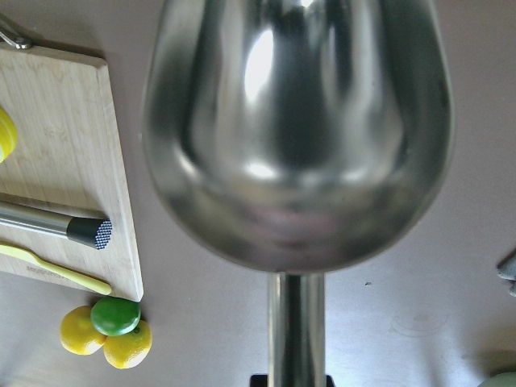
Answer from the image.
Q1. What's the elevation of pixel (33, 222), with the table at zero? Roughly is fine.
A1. Its height is 0.04 metres.

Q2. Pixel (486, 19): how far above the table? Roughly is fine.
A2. It's 0.00 metres up.

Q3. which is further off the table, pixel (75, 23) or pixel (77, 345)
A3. Pixel (77, 345) is higher.

